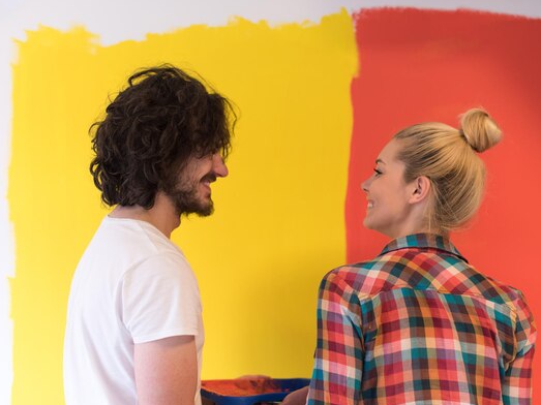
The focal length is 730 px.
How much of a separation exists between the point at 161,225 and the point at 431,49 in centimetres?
95

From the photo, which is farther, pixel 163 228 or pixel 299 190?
pixel 299 190

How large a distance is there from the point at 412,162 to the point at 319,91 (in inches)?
20.0

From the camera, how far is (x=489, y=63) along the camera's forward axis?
1.81 m

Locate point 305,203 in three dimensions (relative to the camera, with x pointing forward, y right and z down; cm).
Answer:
(179, 9, 0)

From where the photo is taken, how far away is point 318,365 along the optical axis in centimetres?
121

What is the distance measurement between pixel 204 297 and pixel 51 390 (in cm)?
42

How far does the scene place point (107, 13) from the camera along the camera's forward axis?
70.0 inches

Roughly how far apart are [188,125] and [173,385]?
414 mm

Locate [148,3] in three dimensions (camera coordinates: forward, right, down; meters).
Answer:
(1.78, -0.30, -0.49)

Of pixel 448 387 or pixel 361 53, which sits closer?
pixel 448 387

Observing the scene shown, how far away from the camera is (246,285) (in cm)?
177

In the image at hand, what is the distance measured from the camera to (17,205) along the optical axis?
1.76 m

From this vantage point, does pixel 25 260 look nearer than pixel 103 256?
No

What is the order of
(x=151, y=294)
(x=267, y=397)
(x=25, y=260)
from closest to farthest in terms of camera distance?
(x=151, y=294) < (x=267, y=397) < (x=25, y=260)

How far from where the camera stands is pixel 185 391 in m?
1.05

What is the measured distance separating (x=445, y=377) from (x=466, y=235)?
2.20 ft

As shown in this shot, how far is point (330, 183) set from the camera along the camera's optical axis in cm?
179

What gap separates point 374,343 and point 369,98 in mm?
778

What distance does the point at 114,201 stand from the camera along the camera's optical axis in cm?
123

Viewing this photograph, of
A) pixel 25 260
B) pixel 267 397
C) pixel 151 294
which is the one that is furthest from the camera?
pixel 25 260

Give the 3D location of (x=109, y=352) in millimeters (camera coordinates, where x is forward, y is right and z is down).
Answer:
(1102, -244, 227)

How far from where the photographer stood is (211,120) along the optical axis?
4.02ft
